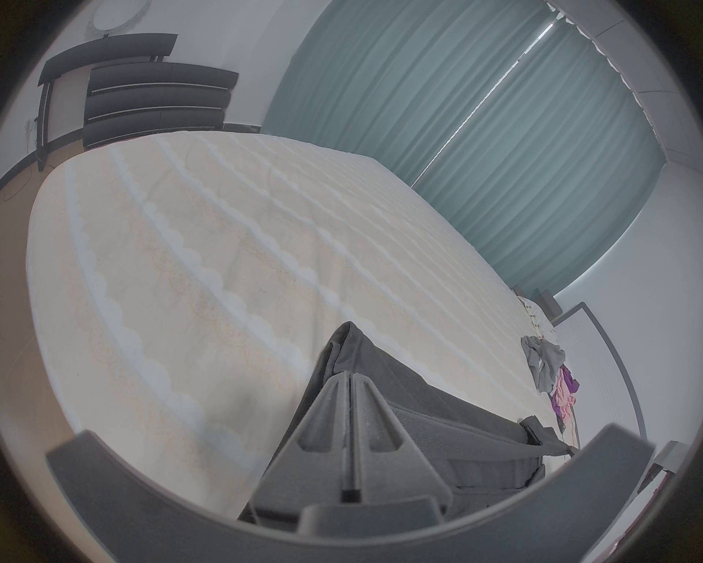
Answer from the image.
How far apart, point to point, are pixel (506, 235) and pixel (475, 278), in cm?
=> About 112 cm
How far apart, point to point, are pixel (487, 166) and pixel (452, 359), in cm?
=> About 156 cm
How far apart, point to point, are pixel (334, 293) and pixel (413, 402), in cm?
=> About 14 cm
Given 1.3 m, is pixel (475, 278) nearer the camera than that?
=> Yes
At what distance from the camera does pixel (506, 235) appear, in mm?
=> About 1280 mm
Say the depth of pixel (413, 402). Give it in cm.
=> About 17 cm
